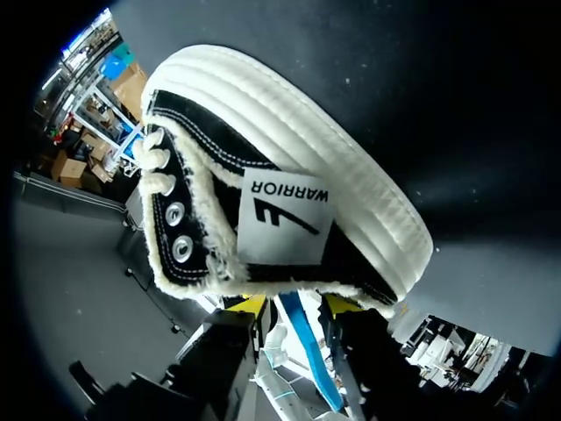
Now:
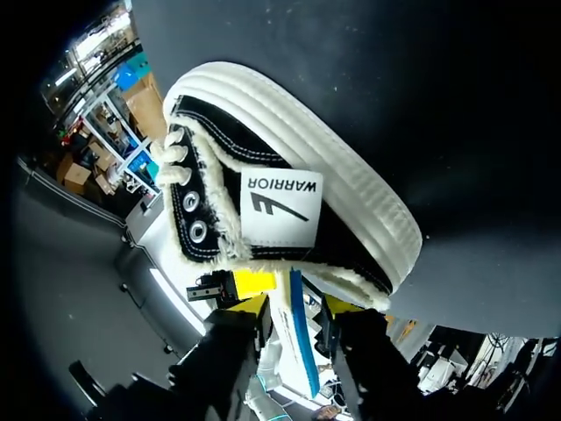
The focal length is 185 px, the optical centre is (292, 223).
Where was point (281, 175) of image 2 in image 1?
moved
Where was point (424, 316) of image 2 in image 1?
[425, 306]
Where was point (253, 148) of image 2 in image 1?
[243, 156]
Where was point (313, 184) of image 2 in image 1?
moved
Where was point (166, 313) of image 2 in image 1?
hidden
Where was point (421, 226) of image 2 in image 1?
[430, 236]
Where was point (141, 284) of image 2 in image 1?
[146, 266]
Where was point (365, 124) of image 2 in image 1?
[381, 126]
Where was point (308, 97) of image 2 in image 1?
[308, 86]
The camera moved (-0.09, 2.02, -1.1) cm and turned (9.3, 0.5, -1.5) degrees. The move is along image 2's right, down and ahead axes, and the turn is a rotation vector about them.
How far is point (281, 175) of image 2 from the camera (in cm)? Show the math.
In image 1: it moved, so can't triangulate
Depth by eye ≈ 7.7 cm
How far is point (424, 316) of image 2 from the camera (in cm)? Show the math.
In image 1: (425, 306)
Lens distortion: too large to triangulate
Depth by eye ≈ 16.3 cm
